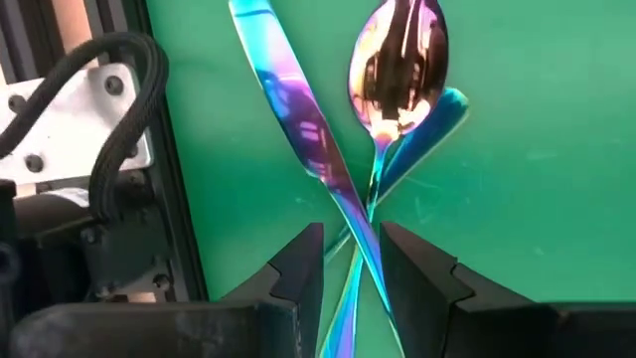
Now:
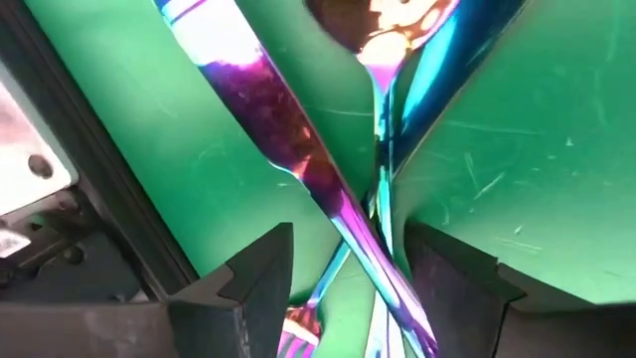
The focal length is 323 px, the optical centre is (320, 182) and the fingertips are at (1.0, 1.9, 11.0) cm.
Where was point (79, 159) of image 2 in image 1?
[158, 151]
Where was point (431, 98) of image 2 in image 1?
[402, 163]
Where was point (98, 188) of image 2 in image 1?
[162, 174]
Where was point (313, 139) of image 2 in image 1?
[340, 161]
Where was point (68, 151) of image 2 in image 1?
[153, 143]
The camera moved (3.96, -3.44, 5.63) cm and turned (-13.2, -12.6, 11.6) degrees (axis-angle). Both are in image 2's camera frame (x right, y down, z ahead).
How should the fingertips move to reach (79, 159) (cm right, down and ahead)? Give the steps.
Same point in image 1: (158, 151)
Lens distortion: small
Corrected for the turn = (158, 151) rotated by (13.2, 12.6, -11.6) degrees = (225, 104)
Parallax in x = 225 - 79 = 146 px
Pixels from centre = 225 - 320 = -95 px
Depth = (focal length · move right - pixels from centre · move ahead) / parallax = (323 · 3.96 - (-95) · 5.63) / 146 = (1279.08 - (-534.85)) / 146 = 1813.93 / 146 = 12.4 cm
Right of the camera = (x - centre x) · depth / focal length = (79 - 320) · 12.4 / 323 = -9.3 cm
Down from the camera = (y - centre y) · depth / focal length = (159 - 182) · 12.4 / 323 = -0.9 cm
Offset = (right, down, depth) - fingertips = (-9.3, -0.9, 12.4) - (1.0, 1.9, 11.0) = (-10.3, -2.8, 1.4) cm
Is that point where the fingertips would close? no
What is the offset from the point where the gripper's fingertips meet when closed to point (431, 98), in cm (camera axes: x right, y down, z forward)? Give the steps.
Same point in image 1: (402, 163)
Lens distortion: small
Corrected for the turn = (402, 163) rotated by (13.2, 12.6, -11.6) degrees = (475, 54)
Parallax in x = 475 - 431 = 44 px
Pixels from centre = 475 - 320 = 155 px
Depth = (focal length · move right - pixels from centre · move ahead) / parallax = (323 · 3.96 - 155 · 5.63) / 44 = (1279.08 - 872.65) / 44 = 406.43 / 44 = 9.2 cm
Right of the camera = (x - centre x) · depth / focal length = (431 - 320) · 9.2 / 323 = 3.2 cm
Down from the camera = (y - centre y) · depth / focal length = (98 - 182) · 9.2 / 323 = -2.4 cm
Offset = (right, down, depth) - fingertips = (3.2, -2.4, 9.2) - (1.0, 1.9, 11.0) = (2.2, -4.3, -1.8) cm
Is that point where the fingertips would close? no
